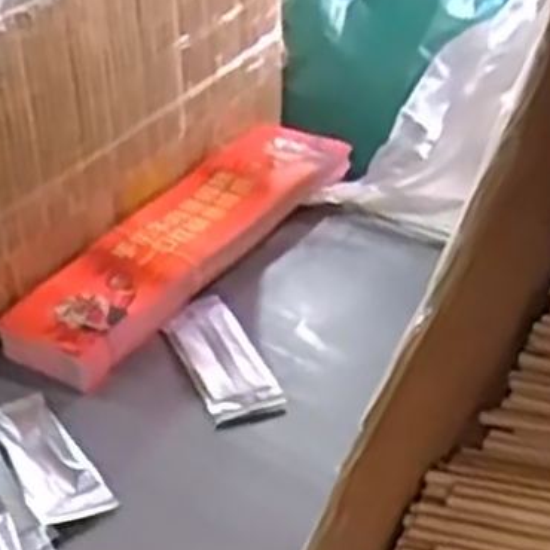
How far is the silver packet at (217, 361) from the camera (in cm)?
74.6
